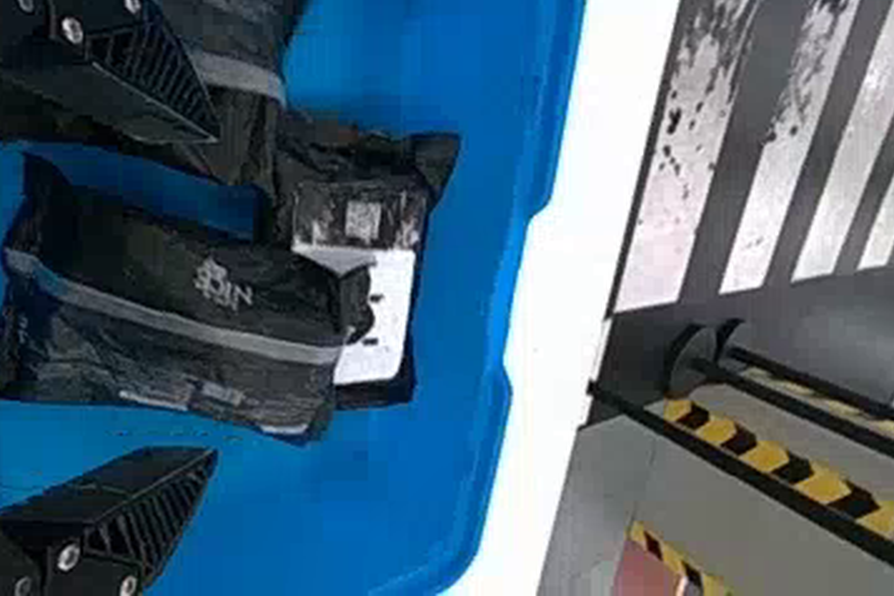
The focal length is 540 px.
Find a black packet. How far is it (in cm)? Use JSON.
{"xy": [164, 314], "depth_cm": 18.7}
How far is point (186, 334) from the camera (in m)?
0.191
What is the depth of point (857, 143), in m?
2.599
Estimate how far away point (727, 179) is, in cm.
199.3
